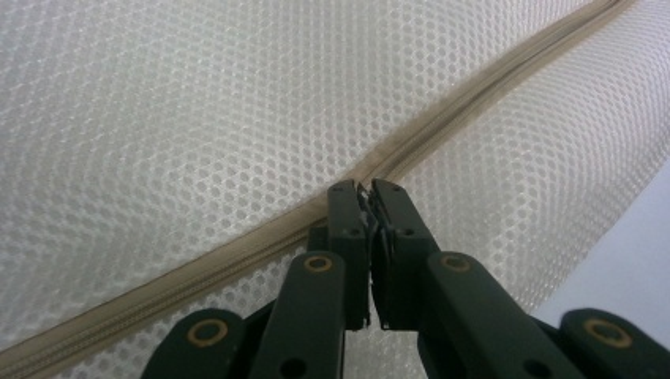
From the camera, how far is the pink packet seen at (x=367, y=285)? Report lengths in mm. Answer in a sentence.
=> I can't find the pink packet in this picture.
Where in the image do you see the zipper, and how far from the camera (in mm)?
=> (x=196, y=273), 84 millimeters
